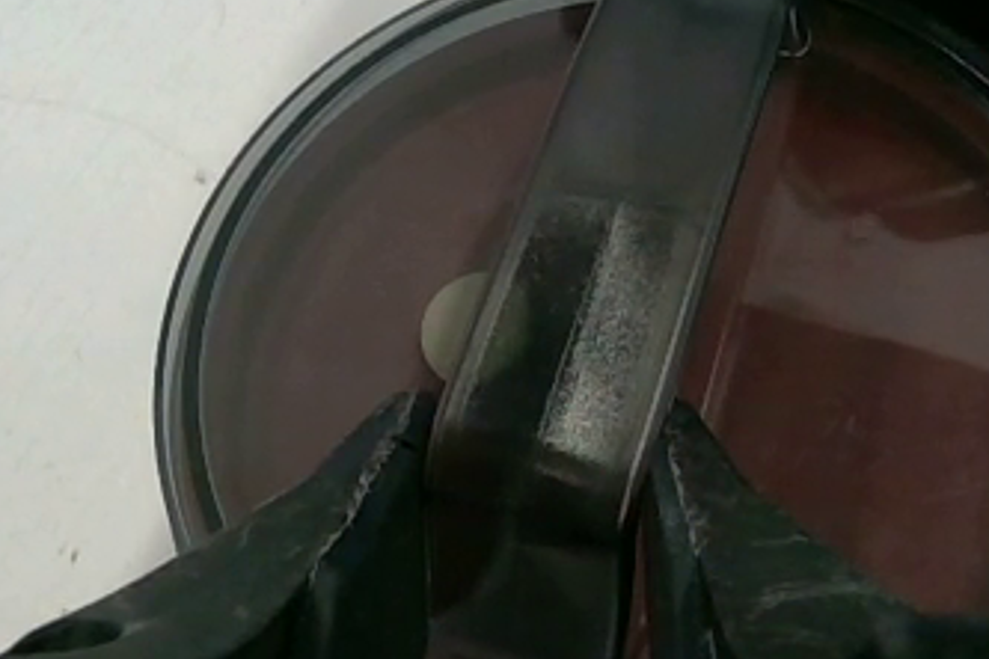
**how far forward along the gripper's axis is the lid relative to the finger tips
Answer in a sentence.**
The axial distance from the jaws to the lid is 0.7 inches.

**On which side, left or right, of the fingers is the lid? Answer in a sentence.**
Relative to my fingers, the lid is on my right.

